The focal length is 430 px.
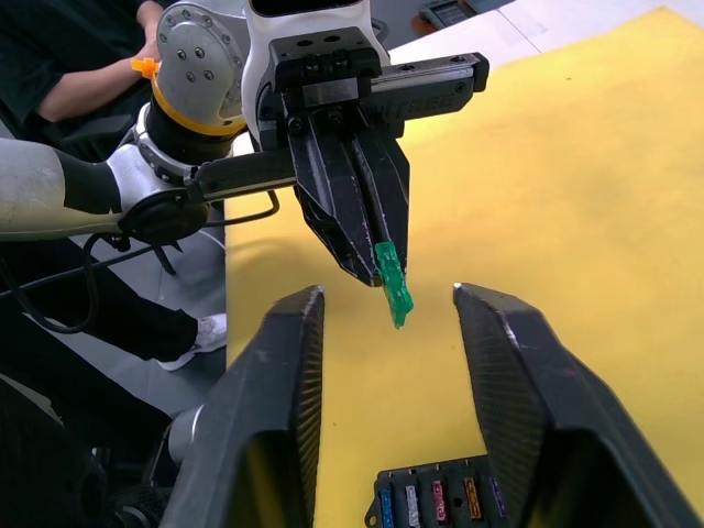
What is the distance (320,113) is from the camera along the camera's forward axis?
0.147 m

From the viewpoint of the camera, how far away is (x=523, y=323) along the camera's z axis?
72mm

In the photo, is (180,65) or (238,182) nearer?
(238,182)

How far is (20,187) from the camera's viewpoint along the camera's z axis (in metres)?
0.258

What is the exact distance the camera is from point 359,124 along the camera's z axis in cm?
14.7

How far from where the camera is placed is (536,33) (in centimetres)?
54.1

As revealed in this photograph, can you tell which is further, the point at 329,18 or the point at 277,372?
the point at 329,18

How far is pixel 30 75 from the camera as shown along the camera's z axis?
0.904m

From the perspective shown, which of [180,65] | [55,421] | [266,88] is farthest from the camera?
[55,421]

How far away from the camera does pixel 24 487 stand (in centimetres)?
24.3

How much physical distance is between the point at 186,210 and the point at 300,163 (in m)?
0.206

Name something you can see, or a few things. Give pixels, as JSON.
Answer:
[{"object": "green fuse", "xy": [392, 286]}]

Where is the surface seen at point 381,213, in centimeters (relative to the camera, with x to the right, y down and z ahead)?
(0.8, -1.2, 12.0)

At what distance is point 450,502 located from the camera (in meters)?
0.228

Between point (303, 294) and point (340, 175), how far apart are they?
0.055 metres

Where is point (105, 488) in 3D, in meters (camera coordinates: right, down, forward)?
(-0.178, 0.168, 0.305)

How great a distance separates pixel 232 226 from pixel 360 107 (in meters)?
0.325

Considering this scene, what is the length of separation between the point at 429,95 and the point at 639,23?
47.9 cm
